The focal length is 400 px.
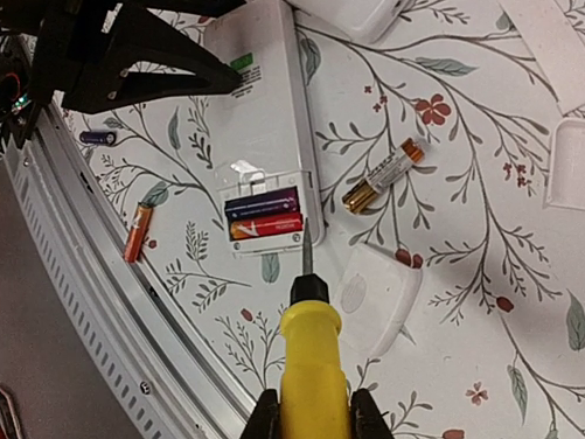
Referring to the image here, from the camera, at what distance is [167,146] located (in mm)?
253

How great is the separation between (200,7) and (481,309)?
21.9 cm

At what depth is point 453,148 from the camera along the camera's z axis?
16.4cm

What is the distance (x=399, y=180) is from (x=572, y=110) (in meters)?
0.085

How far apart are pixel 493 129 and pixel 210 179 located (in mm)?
157

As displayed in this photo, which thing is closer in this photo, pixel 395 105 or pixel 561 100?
pixel 561 100

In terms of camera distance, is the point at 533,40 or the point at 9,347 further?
the point at 9,347

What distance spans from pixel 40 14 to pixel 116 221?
0.177 meters

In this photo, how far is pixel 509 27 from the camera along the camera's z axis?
0.147 meters

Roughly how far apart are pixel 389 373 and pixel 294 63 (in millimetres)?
161

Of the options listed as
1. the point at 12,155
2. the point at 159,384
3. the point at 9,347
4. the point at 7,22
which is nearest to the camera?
the point at 7,22

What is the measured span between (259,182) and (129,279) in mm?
145

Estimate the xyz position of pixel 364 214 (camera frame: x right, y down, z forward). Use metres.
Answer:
(0.034, -0.002, 0.186)

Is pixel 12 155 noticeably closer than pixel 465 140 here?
No

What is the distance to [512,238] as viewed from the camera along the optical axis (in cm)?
15.2

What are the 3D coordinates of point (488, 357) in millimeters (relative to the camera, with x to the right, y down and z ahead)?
(87, 63, 157)

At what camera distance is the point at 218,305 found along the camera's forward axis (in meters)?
0.232

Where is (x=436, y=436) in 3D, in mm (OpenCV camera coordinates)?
(69, 107, 168)

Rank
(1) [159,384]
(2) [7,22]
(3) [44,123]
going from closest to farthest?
(2) [7,22] → (1) [159,384] → (3) [44,123]

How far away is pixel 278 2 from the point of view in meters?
0.189

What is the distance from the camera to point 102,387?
0.302 m

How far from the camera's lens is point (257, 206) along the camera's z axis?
0.198 meters

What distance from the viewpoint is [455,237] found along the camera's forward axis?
0.165 m
